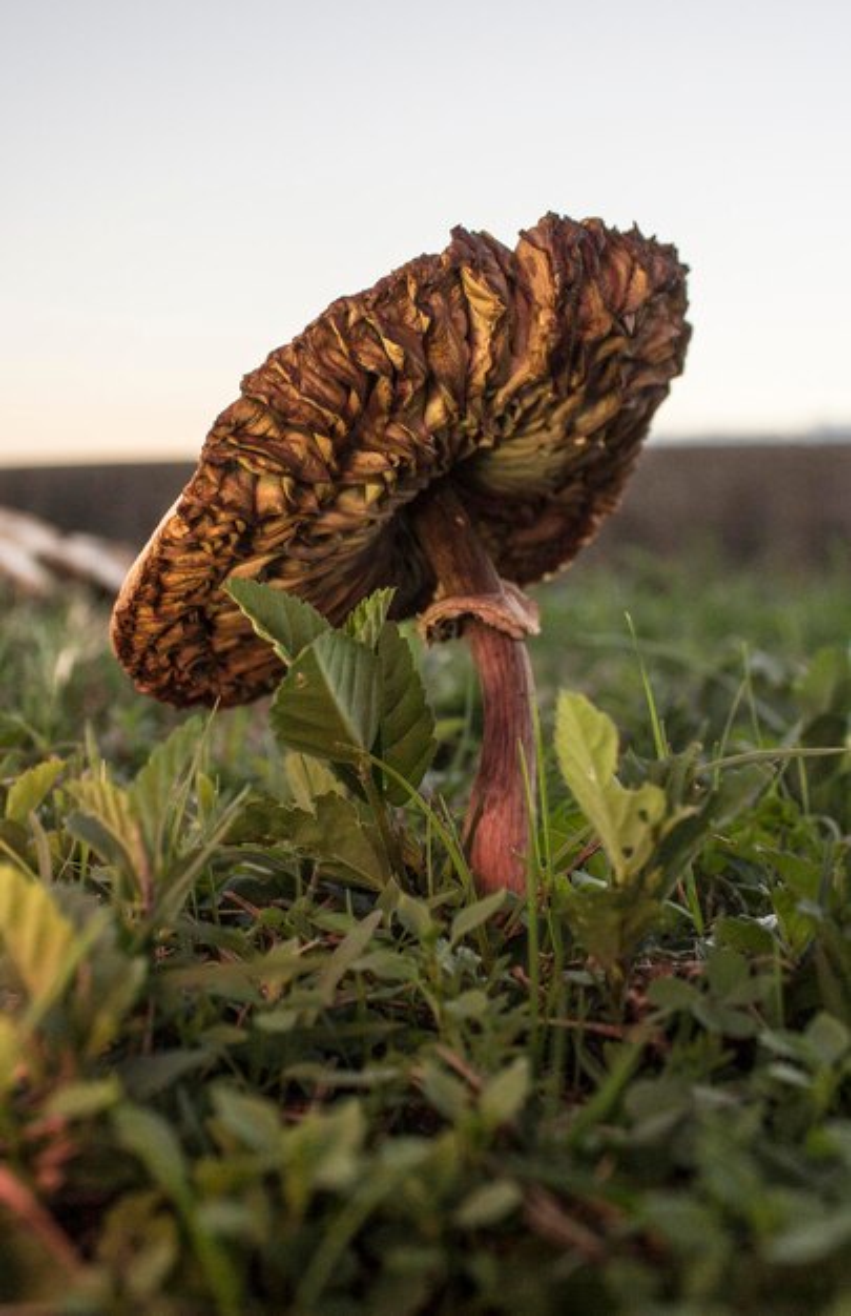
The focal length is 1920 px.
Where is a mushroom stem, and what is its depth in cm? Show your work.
Pixel: (496, 688)
Endpoints: (446, 482), (517, 890)
Apparent size = sqrt((517 - 446)**2 + (890 - 482)**2) = 414 px
Physical size ~ 8.1 cm
Distance from the camera = focal length * physical size / apparent size = 1920 * 8.1 / 414 = 37.6 cm
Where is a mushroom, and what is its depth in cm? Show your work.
Pixel: (421, 474)
Endpoints: (200, 701), (654, 240)
Apparent size = sqrt((654 - 200)**2 + (701 - 240)**2) = 647 px
Physical size ~ 11.9 cm
Distance from the camera = focal length * physical size / apparent size = 1920 * 11.9 / 647 = 35.3 cm
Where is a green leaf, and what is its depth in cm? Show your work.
Pixel: (604, 787)
Endpoints: (562, 692), (644, 865)
Apparent size = sqrt((644 - 562)**2 + (865 - 692)**2) = 191 px
Physical size ~ 2.9 cm
Distance from the camera = focal length * physical size / apparent size = 1920 * 2.9 / 191 = 29.2 cm
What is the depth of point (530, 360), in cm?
34.1
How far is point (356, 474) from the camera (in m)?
0.35
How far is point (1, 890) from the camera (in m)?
0.25
